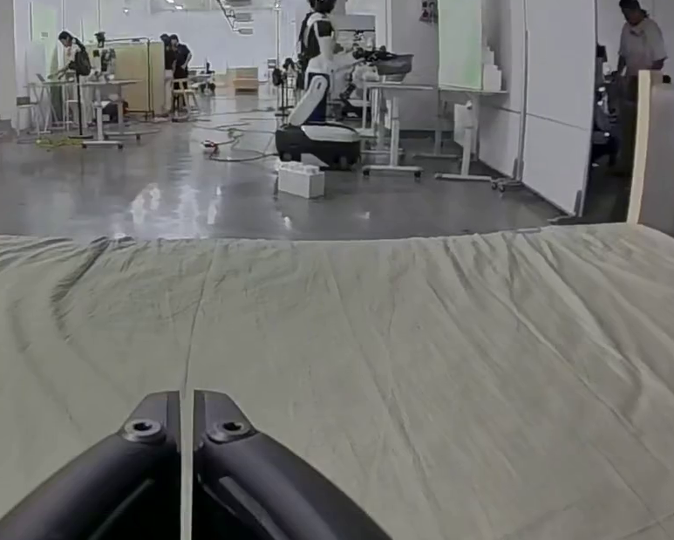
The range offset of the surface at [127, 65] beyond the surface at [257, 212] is three hundred three centimetres.
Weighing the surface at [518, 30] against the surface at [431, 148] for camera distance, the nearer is the surface at [518, 30].
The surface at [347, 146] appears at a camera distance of four hundred two centimetres.
